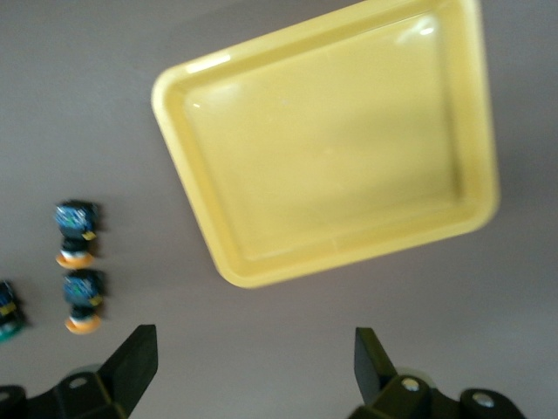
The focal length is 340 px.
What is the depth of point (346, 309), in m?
0.460
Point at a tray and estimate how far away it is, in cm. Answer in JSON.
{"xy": [328, 139], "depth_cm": 38.7}
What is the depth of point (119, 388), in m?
0.116
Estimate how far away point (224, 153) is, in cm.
39.5
